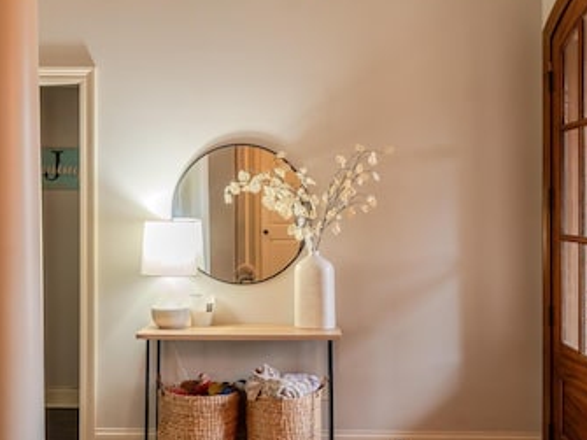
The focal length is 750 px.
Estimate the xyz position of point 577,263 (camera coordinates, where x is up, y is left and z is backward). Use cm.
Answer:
(-20, -132, -347)

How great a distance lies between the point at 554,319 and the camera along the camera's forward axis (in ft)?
12.4

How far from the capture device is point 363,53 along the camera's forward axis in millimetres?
3969

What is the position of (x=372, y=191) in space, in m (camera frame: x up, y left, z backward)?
(0.15, -0.42, -3.98)

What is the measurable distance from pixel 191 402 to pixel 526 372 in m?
1.76

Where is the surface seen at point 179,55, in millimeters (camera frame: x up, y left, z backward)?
(878, 607, -3993)

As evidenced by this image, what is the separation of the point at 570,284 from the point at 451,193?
770 millimetres

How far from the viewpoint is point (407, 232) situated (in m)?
3.99

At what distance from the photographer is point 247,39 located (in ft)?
13.1

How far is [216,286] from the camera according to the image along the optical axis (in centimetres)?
403

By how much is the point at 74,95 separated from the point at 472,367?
3211mm

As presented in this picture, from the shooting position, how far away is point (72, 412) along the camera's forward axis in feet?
16.7

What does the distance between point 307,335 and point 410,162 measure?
3.53 ft

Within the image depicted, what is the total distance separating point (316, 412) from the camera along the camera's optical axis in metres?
3.68

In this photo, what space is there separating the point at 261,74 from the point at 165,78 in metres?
0.51

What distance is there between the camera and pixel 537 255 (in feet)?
13.0

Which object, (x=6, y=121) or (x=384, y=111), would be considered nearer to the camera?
(x=6, y=121)

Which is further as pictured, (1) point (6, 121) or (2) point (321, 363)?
(2) point (321, 363)

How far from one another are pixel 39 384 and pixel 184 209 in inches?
75.2

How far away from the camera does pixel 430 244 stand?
398 cm
